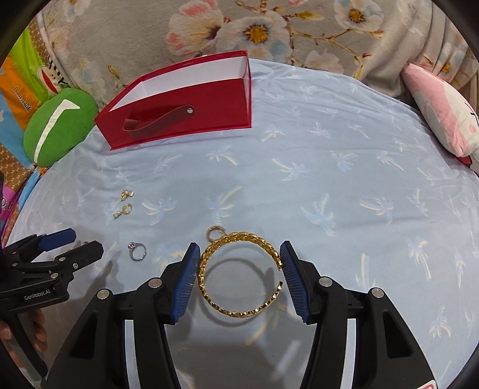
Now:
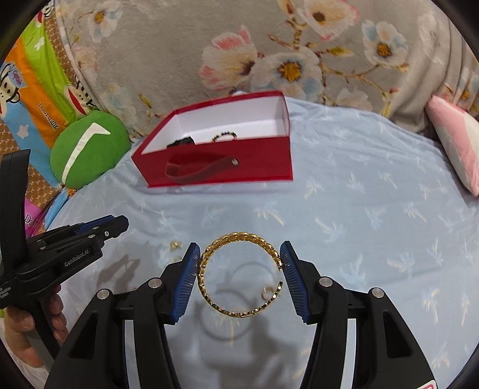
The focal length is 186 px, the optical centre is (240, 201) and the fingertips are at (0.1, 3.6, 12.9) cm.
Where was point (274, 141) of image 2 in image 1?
[229, 84]
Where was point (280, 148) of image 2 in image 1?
[236, 92]
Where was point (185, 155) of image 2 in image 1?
[145, 111]
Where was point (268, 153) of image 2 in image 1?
[224, 99]
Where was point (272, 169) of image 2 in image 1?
[230, 117]
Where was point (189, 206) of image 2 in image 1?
[144, 158]
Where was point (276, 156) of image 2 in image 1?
[232, 102]
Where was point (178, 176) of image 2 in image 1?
[135, 130]
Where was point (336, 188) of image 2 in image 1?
[298, 133]
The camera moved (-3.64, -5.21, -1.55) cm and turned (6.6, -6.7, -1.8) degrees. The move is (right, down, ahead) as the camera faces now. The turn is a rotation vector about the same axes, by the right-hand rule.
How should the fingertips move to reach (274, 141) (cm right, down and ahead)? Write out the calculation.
In image 1: (229, 84)
Lens distortion: too large to triangulate
Estimated depth ≈ 27.2 cm
Right of the camera ≈ 5.3 cm
Down from the camera ≈ -9.2 cm
From the fingertips = (right, down, depth) - fingertips = (5.3, -9.2, 27.2) - (0.1, 3.6, 12.9) = (5.2, -12.8, 14.3) cm
Would the fingertips close on that exact spot? no
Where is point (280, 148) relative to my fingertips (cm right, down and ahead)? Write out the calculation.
In image 1: (236, 92)
Lens distortion: too large to triangulate
Estimated depth ≈ 28.0 cm
Right of the camera ≈ 6.3 cm
Down from the camera ≈ -8.4 cm
From the fingertips = (right, down, depth) - fingertips = (6.3, -8.4, 28.0) - (0.1, 3.6, 12.9) = (6.2, -12.0, 15.1) cm
Would the fingertips close on that exact spot? no
